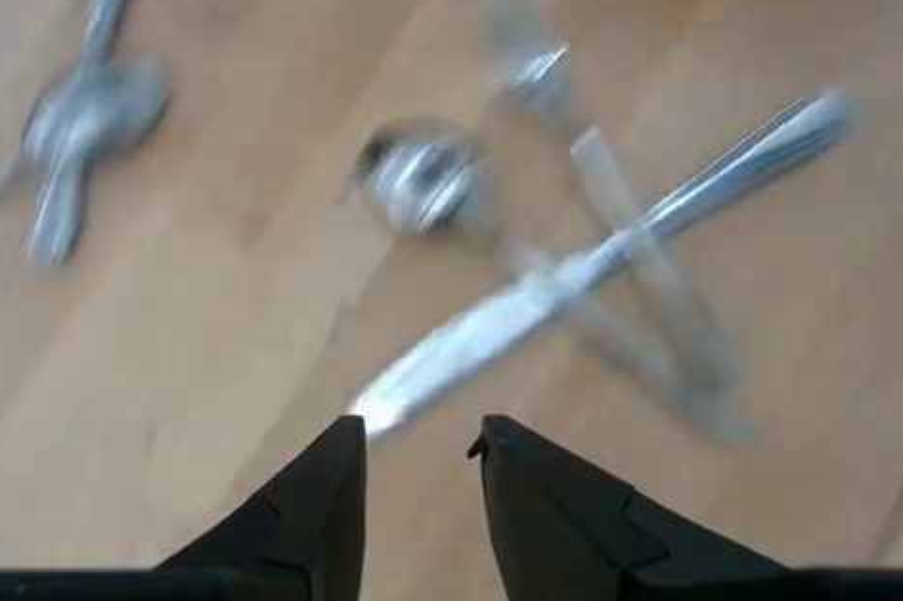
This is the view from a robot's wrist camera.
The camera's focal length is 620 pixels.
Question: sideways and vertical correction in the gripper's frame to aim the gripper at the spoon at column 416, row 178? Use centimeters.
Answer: Move the gripper 1.0 cm to the right and 3.3 cm up.

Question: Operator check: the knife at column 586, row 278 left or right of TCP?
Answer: The answer is right.

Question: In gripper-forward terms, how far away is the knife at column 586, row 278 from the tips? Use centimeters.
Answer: About 12.1 cm.

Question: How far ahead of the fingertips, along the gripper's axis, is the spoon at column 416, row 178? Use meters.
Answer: About 0.146 m along the axis.

